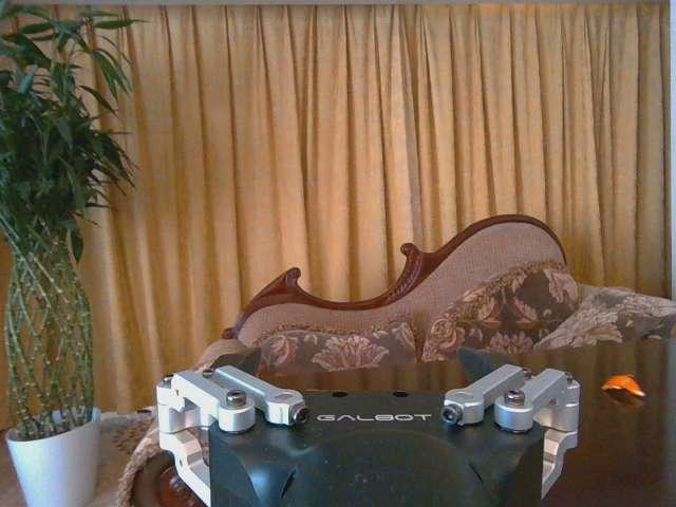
The distance from the camera to the orange scrap near (620, 386) is 62 cm.
Checking the white pot near (49, 465) against point (533, 257), the farther from the camera turns out to be point (533, 257).
The segment joining the white pot near (49, 465) and point (533, 257) has a length of 226 cm.
Point (212, 143) sits 237 cm from the camera.
Looking through the camera, point (17, 132) is about 152 cm away.
